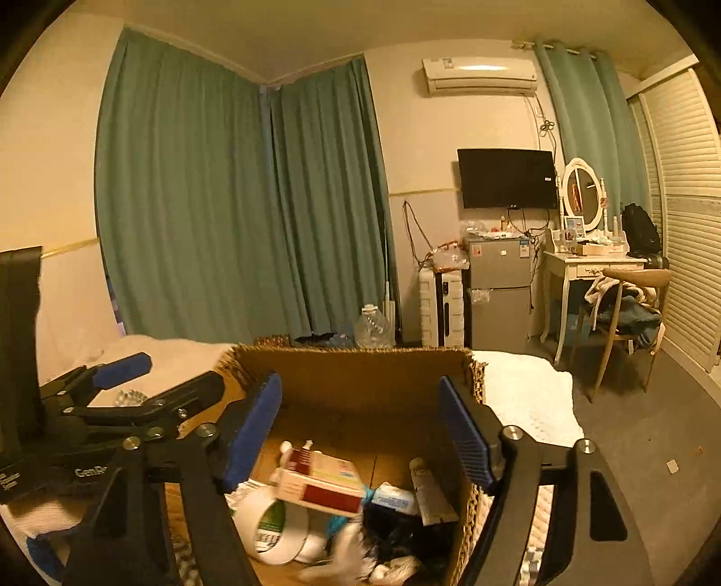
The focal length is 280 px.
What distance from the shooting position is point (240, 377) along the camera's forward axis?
30.0cm

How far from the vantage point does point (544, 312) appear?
173.7 centimetres

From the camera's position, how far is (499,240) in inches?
57.11

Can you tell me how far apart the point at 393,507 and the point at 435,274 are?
147.8cm

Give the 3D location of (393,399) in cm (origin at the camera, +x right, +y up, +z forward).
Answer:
(3.6, -10.9, 29.7)

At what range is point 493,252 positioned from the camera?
1.476 metres

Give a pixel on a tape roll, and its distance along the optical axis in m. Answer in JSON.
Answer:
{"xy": [275, 528], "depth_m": 0.200}

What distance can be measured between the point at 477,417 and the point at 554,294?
191.2cm

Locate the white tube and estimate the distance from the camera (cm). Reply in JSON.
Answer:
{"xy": [428, 492], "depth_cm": 22.3}

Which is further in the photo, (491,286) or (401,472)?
(491,286)

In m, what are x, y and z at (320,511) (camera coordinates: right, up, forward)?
(-0.039, -0.204, 0.212)

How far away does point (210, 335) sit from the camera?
1.420 metres

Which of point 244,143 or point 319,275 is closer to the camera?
point 244,143

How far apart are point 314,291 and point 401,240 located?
85.3cm

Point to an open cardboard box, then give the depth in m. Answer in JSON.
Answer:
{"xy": [361, 365], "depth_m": 0.269}

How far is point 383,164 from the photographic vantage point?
1868mm

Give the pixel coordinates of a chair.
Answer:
[637,277]

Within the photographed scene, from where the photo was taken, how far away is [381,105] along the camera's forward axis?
1723 mm

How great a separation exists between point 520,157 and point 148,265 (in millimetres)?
2302

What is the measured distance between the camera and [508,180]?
157.2 centimetres

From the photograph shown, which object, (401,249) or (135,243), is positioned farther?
(401,249)
